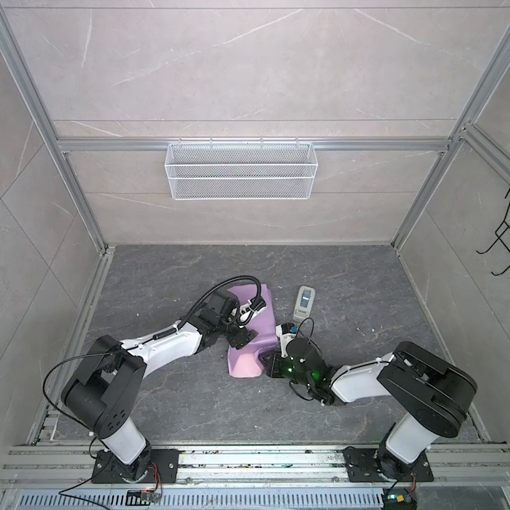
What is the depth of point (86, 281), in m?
1.184
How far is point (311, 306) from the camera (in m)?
1.014
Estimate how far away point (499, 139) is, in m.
0.807
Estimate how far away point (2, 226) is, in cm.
74.6
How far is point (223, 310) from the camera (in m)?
0.722
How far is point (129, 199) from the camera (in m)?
1.101
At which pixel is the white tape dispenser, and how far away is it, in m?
(304, 304), 1.009 m
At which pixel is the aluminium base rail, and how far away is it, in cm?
(209, 475), 74.1 cm
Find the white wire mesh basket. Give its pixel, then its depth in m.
(289, 174), 0.901 m
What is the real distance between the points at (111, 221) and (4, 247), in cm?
45.8
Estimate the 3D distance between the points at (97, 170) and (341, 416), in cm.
104.5
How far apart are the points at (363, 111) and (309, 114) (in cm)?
15.1
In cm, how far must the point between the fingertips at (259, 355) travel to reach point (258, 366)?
3.2
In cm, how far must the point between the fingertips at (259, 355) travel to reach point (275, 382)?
8.5
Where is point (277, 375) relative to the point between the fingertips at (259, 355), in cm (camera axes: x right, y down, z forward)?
3.8, 2.5, -9.6
